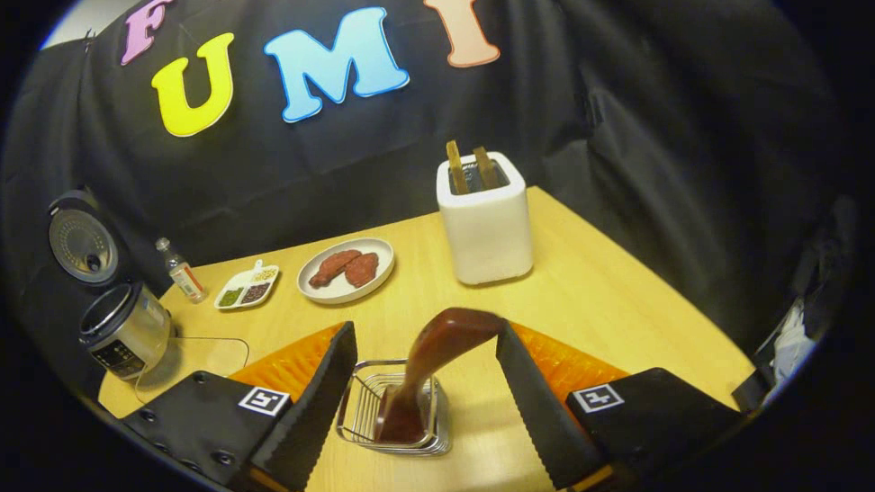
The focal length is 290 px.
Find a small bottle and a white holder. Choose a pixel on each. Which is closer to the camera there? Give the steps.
Small bottle: pixel (193, 290), depth ≈ 52.3 cm
White holder: pixel (484, 216), depth ≈ 35.4 cm
Compare the depths: 35.4 < 52.3
Answer: white holder
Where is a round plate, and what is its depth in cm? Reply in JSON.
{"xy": [333, 294], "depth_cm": 48.5}
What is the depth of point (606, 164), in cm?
71.5
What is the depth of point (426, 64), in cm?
71.9
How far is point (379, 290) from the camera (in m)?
0.473
